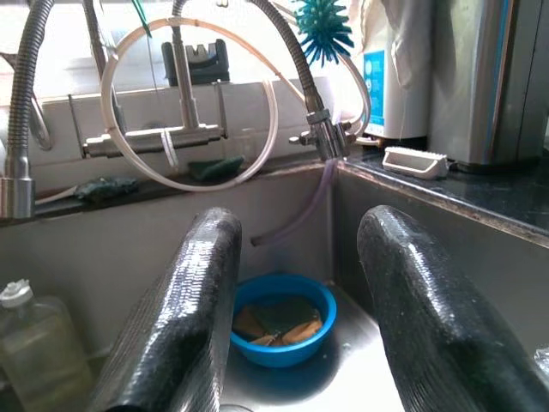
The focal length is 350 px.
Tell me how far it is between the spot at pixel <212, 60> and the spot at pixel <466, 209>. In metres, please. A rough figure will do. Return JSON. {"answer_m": 0.39}
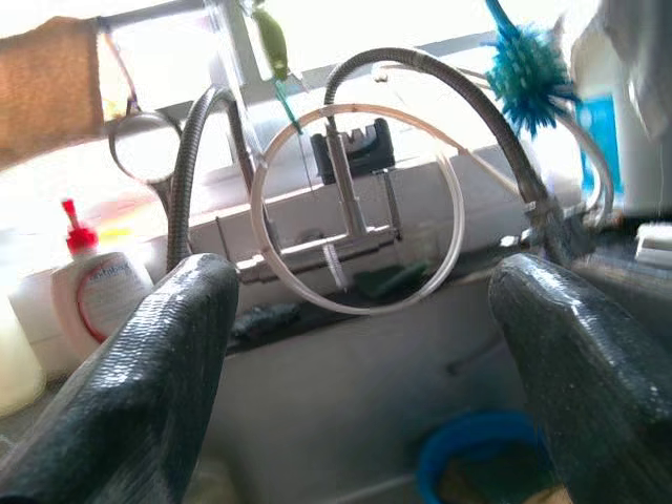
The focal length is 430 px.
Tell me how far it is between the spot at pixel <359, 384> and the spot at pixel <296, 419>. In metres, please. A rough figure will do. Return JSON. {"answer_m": 0.08}
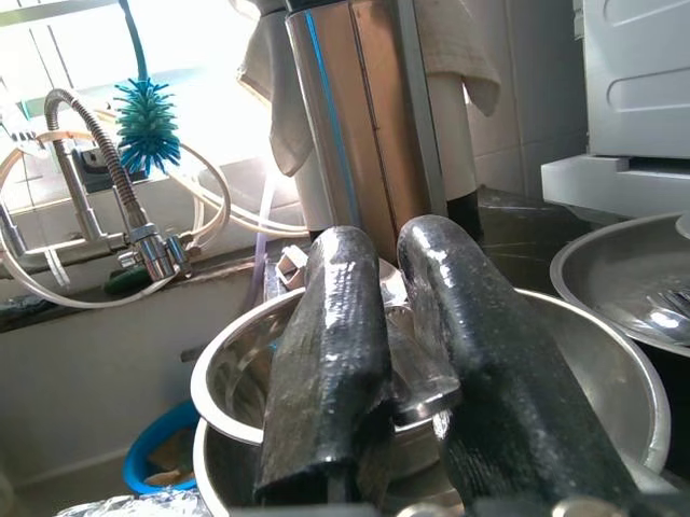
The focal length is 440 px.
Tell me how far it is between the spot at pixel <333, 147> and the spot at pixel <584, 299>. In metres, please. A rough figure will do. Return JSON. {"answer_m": 0.22}
